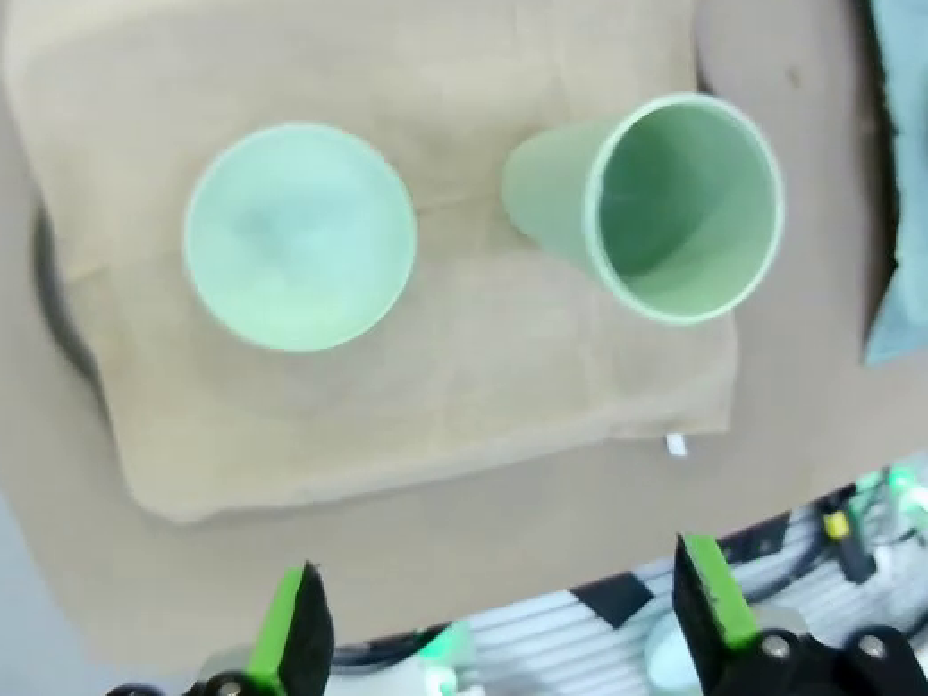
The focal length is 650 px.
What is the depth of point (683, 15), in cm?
34.6
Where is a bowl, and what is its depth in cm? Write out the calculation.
Position in the image: (299, 247)
Edges: (185, 237), (415, 237)
Apparent size = 415 - 185 = 230 px
True size ~ 11.7 cm
Distance = focal length * true size / apparent size = 650 * 11.7 / 230 = 33.1 cm
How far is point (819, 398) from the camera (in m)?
0.478
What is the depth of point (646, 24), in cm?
35.1
